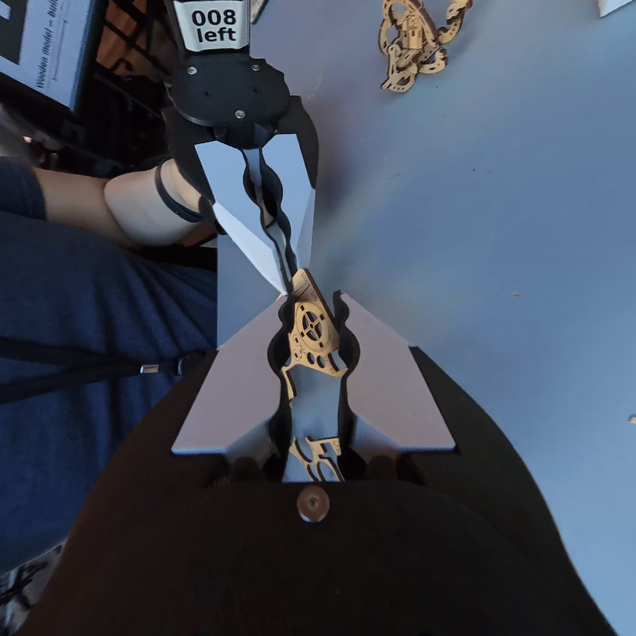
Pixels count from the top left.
The direct distance between the surface at (383, 252) and the surface at (609, 544) works out to 7.6 in.
Of the surface at (383, 252) and the surface at (520, 202), the one farther from the camera is the surface at (383, 252).
From the viewpoint, the surface at (463, 195) is farther than the surface at (473, 432) by approximately 4.1 in.
The distance between the lens and the surface at (632, 250) is 5.0 in.
From where the picture was taken, the surface at (609, 544) is about 4.9 in away.
The surface at (557, 332) and the surface at (473, 432) sit about 4.6 in from each other.
